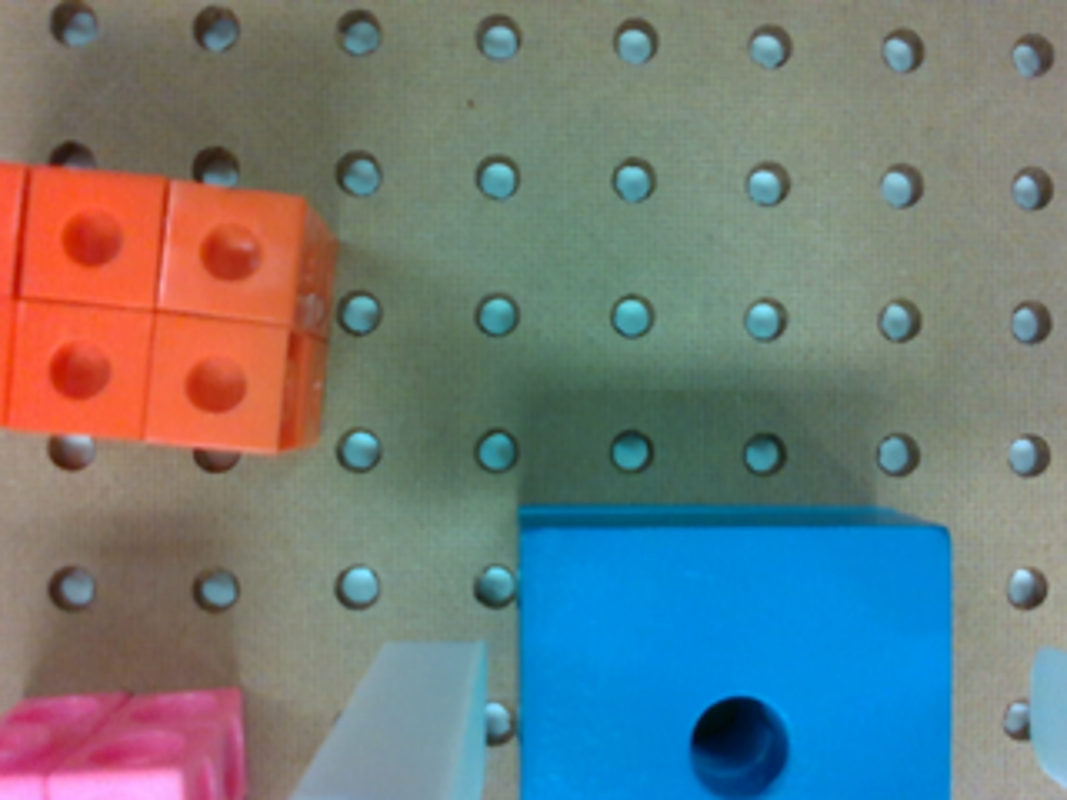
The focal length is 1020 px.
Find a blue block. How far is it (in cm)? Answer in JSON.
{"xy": [718, 651], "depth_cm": 16.2}
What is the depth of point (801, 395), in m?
0.193
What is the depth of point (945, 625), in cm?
16.4
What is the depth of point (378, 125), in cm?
18.7
